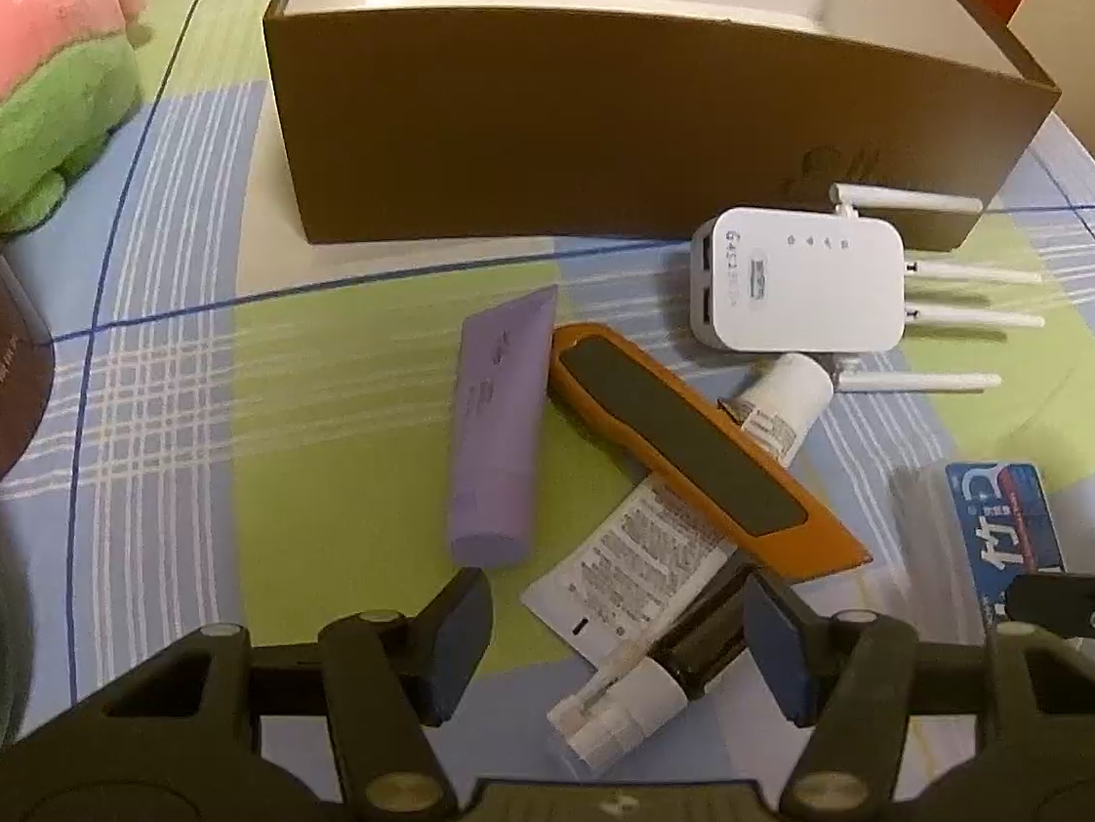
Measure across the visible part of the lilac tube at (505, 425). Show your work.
Real size: about 3.1 cm
Edges: (453, 420), (538, 429)
Size in the image = sqrt((538 - 453)^2 + (429 - 420)^2) = 85 px
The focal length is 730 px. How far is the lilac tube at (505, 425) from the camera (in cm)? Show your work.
Depth = focal length * real size / size in the image = 730 * 3.1 / 85 = 26.6 cm
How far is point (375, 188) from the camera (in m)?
0.28
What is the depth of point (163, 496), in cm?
23.4
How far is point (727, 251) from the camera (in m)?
0.28
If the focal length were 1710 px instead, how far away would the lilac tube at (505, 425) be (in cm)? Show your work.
Depth = focal length * real size / size in the image = 1710 * 3.1 / 85 = 62.4 cm
